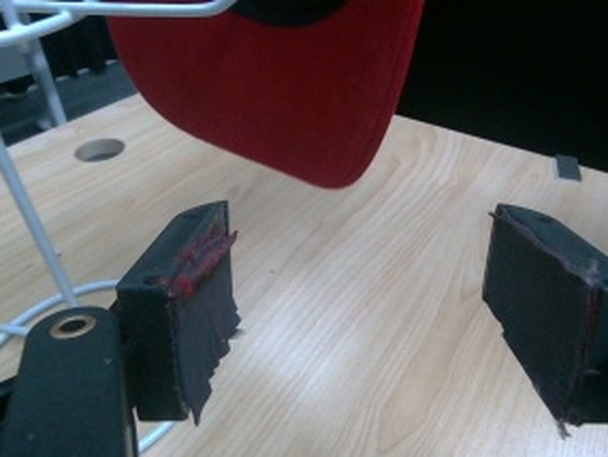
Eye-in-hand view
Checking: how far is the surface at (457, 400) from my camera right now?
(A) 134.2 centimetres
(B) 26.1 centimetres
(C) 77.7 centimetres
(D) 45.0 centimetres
B
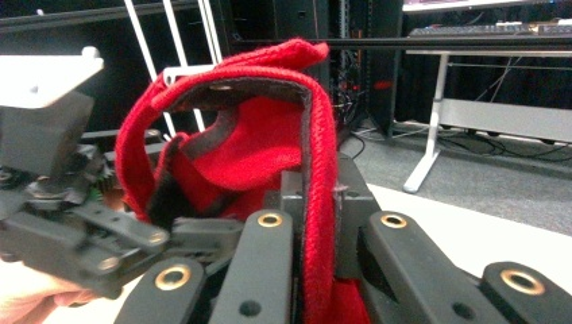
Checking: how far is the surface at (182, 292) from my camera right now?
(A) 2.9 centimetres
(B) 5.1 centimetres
B
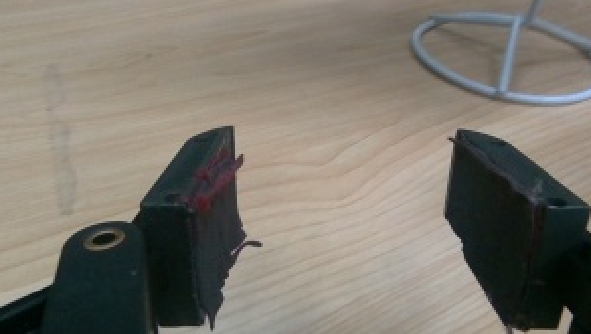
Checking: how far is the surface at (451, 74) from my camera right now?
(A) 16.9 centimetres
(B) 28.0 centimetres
B
